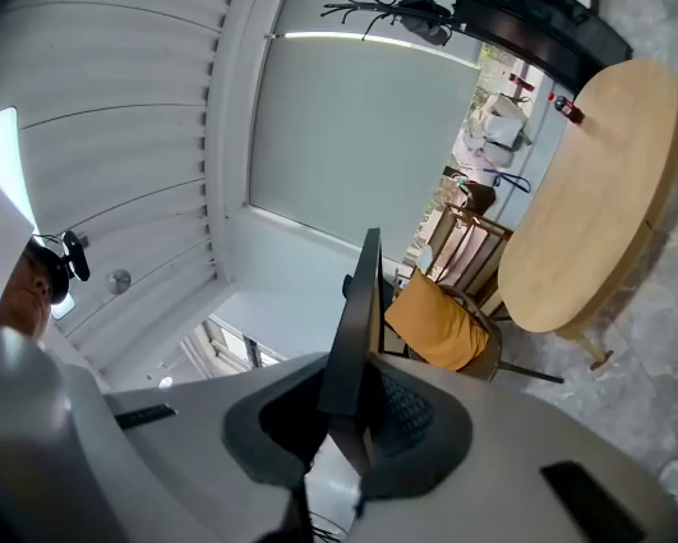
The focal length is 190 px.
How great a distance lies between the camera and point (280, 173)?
6.553ft

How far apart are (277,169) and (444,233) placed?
1.861 metres

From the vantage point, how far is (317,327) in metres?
2.803

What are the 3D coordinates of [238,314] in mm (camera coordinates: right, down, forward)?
(-1999, 865, 3596)

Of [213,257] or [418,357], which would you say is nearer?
[418,357]

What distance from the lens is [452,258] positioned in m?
1.506

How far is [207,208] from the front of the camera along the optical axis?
223.6cm

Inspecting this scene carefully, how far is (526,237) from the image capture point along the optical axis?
0.634 metres

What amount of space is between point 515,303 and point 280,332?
3355mm

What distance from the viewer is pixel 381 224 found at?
1.890 metres

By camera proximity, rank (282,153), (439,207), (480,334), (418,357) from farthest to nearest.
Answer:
(282,153) → (439,207) → (418,357) → (480,334)

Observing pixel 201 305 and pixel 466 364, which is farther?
pixel 201 305

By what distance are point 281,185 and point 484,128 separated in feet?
6.707

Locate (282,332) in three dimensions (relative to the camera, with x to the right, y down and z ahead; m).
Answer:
(-0.985, 1.071, 3.264)

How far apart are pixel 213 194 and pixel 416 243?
246.1 cm

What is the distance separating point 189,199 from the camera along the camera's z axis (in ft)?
6.344

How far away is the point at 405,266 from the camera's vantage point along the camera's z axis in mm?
2020

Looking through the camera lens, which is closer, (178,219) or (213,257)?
(178,219)

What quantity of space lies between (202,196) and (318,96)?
1.801m

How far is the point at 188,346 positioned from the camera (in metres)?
5.709

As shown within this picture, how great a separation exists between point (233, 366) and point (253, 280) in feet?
19.902

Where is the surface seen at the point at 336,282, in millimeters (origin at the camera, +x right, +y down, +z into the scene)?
(-30, 133, 2212)

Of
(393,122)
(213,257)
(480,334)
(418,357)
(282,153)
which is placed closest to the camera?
(480,334)
